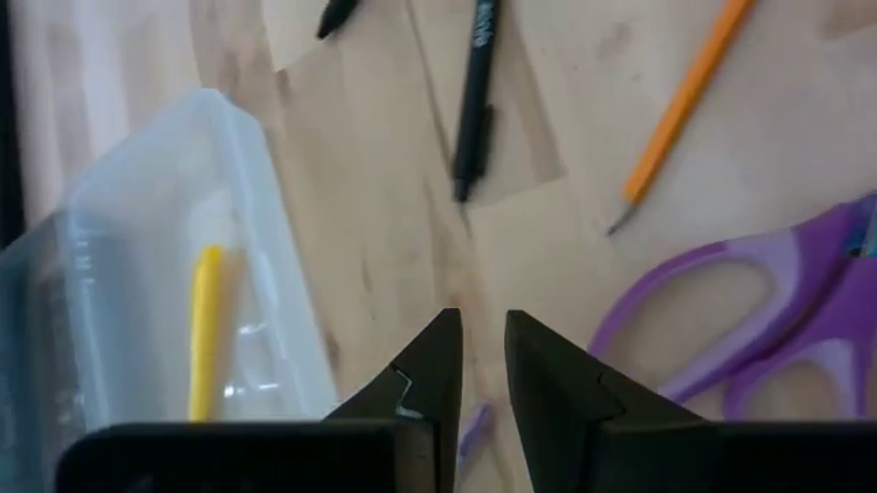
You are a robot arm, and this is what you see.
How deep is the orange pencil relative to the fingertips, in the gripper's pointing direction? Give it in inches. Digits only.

2.6

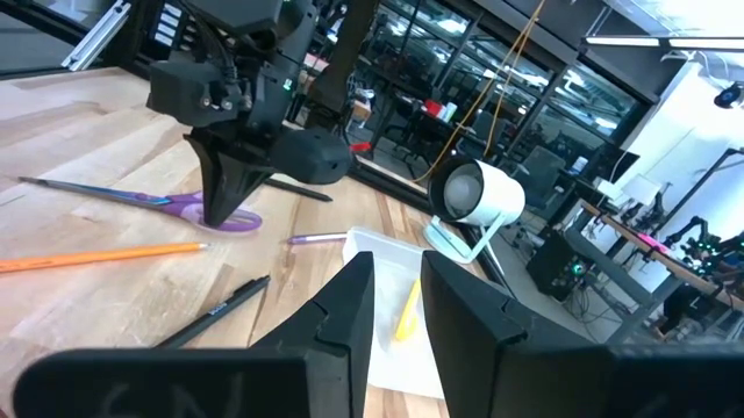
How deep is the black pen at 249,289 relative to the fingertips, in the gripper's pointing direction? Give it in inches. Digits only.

7.5

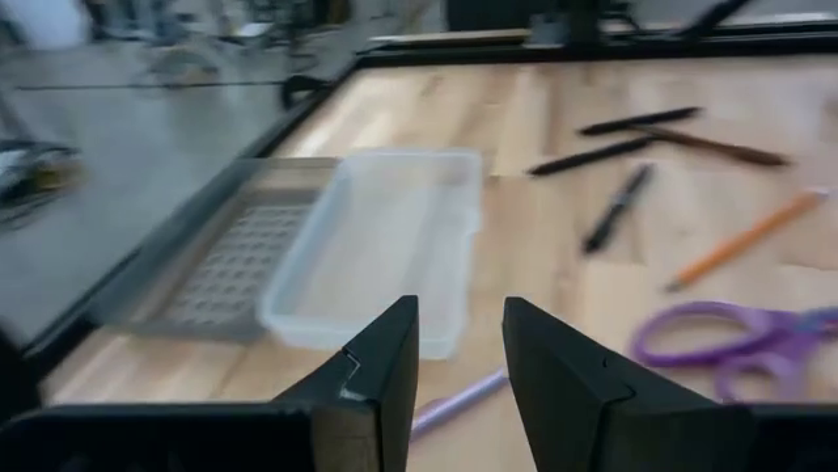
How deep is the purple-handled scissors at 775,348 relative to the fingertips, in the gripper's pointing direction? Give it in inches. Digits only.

3.8

